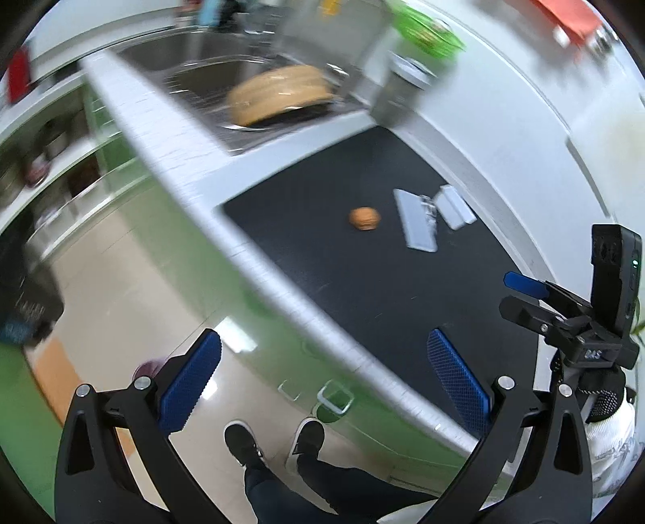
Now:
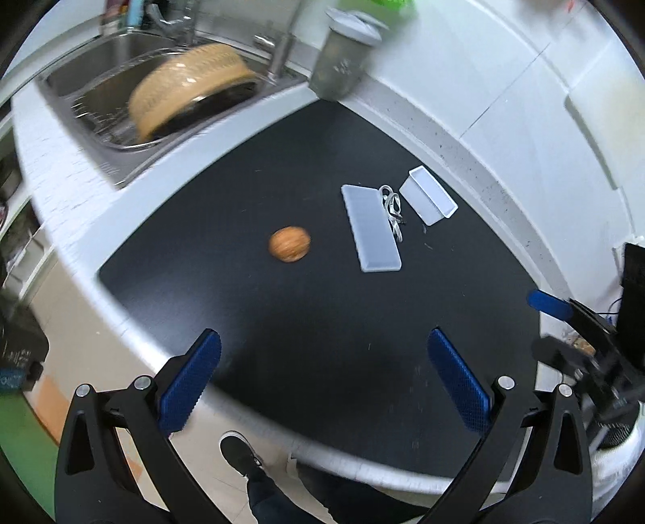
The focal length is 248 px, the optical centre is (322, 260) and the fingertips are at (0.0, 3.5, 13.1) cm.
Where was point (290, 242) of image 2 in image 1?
[366, 216]
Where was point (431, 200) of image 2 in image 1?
[456, 210]
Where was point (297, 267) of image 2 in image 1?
[369, 234]
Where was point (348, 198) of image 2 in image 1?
[398, 198]
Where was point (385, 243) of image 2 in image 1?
[424, 232]
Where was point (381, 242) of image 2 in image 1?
[421, 231]
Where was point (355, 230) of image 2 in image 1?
[403, 220]
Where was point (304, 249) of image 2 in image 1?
[377, 222]
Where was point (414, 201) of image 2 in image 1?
[443, 210]
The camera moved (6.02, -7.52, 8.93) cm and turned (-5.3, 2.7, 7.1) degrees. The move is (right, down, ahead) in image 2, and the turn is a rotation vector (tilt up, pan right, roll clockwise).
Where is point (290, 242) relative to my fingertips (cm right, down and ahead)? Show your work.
In image 1: (366, 216)
Lens distortion: small
Corrected for the turn = (366, 216) rotated by (5.3, -2.7, -7.1) degrees = (348, 188)
Shift in x = 348 - 290 = 58 px
Pixels from centre = 348 - 322 = 26 px
Depth = (focal length · move right - pixels from centre · move ahead) / shift = (248 · 6.02 - 26 · 8.93) / 58 = (1492.96 - 232.18) / 58 = 1260.78 / 58 = 21.7 cm
Right of the camera = (x - centre x) · depth / focal length = (290 - 322) · 21.7 / 248 = -2.8 cm
Down from the camera = (y - centre y) · depth / focal length = (242 - 260) · 21.7 / 248 = -1.6 cm
Offset = (right, down, depth) - fingertips = (-2.8, -1.6, 21.7) - (0.0, 3.5, 13.1) = (-2.8, -5.1, 8.6) cm
Between the fingers? no
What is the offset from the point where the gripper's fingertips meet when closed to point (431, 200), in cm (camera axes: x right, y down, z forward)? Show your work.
In image 1: (456, 210)
Lens distortion: too large to triangulate
Estimated depth ≈ 29.3 cm
Right of the camera ≈ 14.1 cm
Down from the camera ≈ -7.8 cm
Offset = (right, down, depth) - fingertips = (14.1, -7.8, 29.3) - (0.0, 3.5, 13.1) = (14.1, -11.3, 16.2) cm
Between the fingers? no
